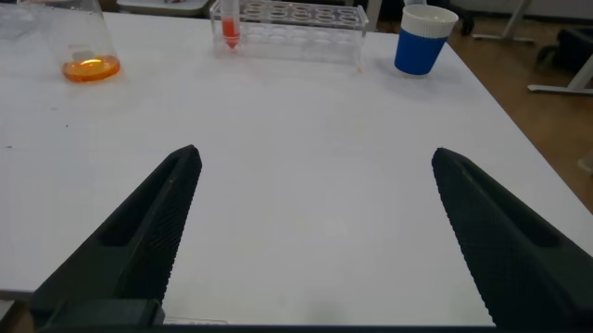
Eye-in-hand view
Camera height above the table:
22.6 cm.
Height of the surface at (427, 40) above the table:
6.6 cm.
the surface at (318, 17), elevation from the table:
6.6 cm.
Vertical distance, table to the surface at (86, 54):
3.9 cm.
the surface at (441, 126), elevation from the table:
0.0 cm.
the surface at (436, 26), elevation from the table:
8.6 cm.
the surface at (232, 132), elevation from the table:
0.0 cm.
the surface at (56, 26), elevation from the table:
7.5 cm.
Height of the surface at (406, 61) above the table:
2.6 cm.
